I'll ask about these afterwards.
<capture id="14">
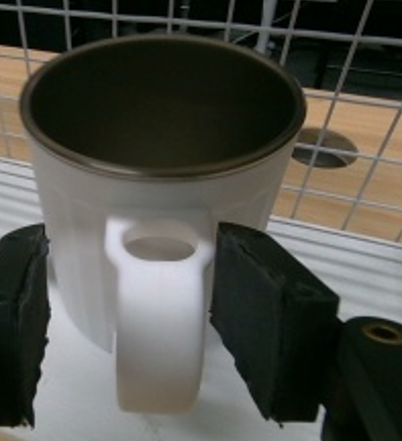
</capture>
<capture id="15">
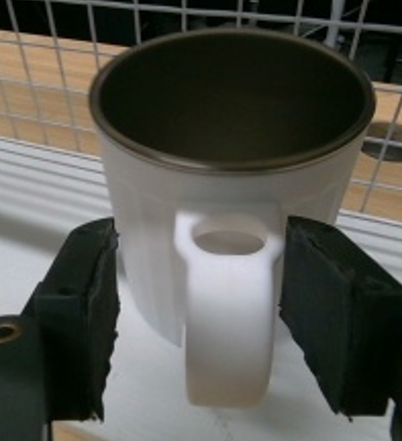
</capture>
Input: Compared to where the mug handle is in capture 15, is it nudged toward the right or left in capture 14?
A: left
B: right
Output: A: left
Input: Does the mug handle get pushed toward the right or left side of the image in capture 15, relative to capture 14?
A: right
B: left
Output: A: right
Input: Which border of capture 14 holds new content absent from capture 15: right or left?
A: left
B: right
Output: B: right
